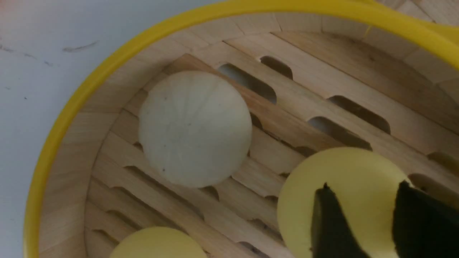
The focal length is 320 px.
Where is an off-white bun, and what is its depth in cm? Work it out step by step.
Position in the image: (195, 127)
Opposite edges: (195, 71), (195, 187)
Apparent size = 187 - 71 = 116 px
Actual size ≈ 5.3 cm
Depth = focal length × actual size / apparent size = 320 × 5.3 / 116 = 14.6 cm
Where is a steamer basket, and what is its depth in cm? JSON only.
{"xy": [345, 65], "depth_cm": 15.2}
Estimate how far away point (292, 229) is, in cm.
13.5
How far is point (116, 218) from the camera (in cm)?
18.6
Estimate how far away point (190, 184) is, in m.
0.151
